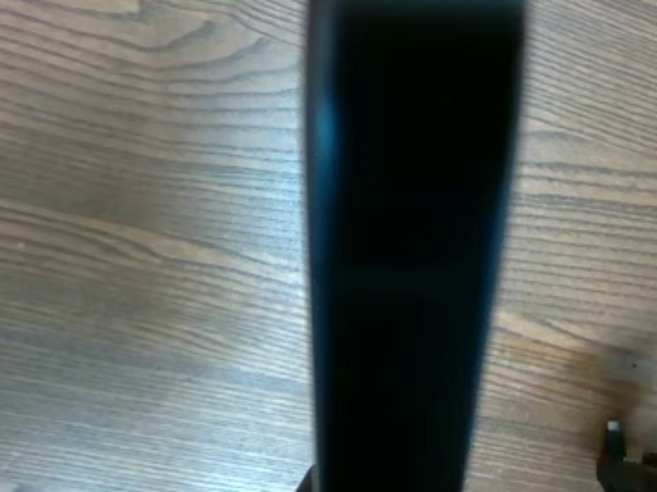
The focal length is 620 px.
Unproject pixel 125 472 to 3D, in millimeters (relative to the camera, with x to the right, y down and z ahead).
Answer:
(-122, 136, 365)

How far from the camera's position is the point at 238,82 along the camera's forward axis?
352mm

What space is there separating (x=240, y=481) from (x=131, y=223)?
0.172 metres

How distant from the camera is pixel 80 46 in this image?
0.336 meters

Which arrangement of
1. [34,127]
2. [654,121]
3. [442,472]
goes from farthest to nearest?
1. [654,121]
2. [34,127]
3. [442,472]

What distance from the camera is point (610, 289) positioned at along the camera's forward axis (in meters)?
0.408

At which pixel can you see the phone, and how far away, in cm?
[416,221], 4.2 cm

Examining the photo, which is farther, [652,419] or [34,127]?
[652,419]

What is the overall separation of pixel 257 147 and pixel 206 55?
0.057 meters

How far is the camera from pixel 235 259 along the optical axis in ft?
1.189

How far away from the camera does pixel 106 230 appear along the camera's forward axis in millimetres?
349

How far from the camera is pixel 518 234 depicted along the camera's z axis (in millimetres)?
392

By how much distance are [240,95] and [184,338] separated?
144 mm

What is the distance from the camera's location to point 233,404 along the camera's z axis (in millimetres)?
372

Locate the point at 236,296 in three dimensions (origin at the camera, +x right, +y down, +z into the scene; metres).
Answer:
(-0.054, 0.030, 0.365)

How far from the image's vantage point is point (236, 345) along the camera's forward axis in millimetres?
368

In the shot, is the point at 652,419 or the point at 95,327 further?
the point at 652,419

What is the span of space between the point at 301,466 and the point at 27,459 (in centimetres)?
16.1
